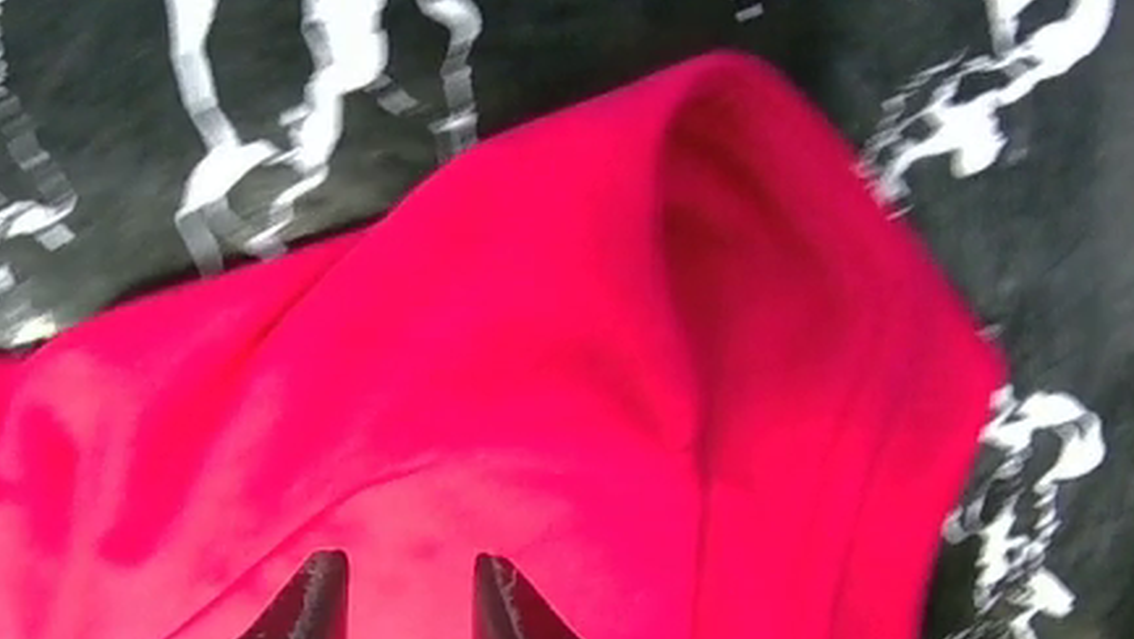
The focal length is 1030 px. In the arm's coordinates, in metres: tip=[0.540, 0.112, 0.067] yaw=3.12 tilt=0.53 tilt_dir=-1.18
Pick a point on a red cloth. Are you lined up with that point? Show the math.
Red cloth: at (645, 360)
Where the gripper would land: (465, 457)
Offset right in the image: about 0.031 m
Offset up in the image: about 0.021 m
Image right, in the arm's axes = (cos(yaw), sin(yaw)) = (cos(3.12), sin(3.12)) = (-1.000, 0.022)
Image up, in the arm's axes = (-sin(yaw), cos(yaw)) = (-0.022, -1.000)
Move = offset right * image right + offset up * image up = 0.031 * (-1.000, 0.022) + 0.021 * (-0.022, -1.000) = (-0.031, -0.020) m
New position = tip + move = (0.540, 0.112) + (-0.031, -0.020) = (0.509, 0.092) m
Distance to move = sqrt((-0.031)^2 + (-0.020)^2) = 0.037 m
Lined up (within 0.02 m)? 0.037 >= 0.02, so no
